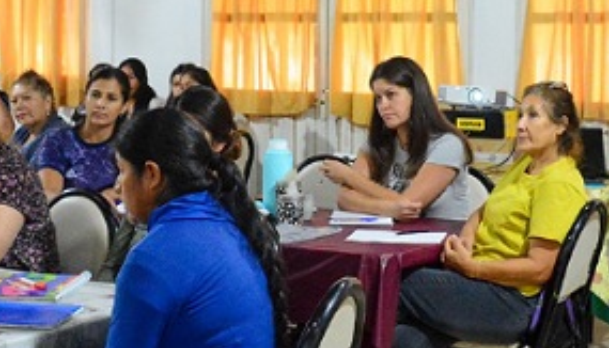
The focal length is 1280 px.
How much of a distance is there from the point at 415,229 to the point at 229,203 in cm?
167

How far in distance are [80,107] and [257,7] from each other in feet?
4.18

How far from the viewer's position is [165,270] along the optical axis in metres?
2.11

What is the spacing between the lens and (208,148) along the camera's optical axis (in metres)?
2.29

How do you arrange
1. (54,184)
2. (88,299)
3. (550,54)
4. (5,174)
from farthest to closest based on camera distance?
(550,54), (54,184), (5,174), (88,299)

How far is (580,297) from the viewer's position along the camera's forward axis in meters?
3.82

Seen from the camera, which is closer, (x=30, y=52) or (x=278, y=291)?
(x=278, y=291)

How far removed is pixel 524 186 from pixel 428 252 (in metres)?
0.32

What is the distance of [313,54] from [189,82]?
1.03 metres

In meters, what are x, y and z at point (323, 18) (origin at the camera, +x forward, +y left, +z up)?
(7.50, -0.11, 0.91)

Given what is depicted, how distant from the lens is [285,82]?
7.68 meters

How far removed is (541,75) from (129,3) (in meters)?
2.85

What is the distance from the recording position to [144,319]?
2.10 metres

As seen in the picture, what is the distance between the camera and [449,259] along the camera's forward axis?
3.53 m

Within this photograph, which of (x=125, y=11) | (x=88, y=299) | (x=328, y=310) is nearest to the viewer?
(x=328, y=310)

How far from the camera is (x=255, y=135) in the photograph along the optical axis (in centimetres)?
780

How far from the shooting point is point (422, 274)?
11.5 ft

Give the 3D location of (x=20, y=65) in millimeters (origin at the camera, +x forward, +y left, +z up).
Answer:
(8723, 1941, 744)

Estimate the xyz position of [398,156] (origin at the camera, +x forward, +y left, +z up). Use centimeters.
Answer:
(429, -31, 6)

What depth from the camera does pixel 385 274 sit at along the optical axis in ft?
11.0

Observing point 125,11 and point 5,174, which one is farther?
point 125,11

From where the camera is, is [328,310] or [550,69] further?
[550,69]

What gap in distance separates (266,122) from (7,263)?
473 centimetres
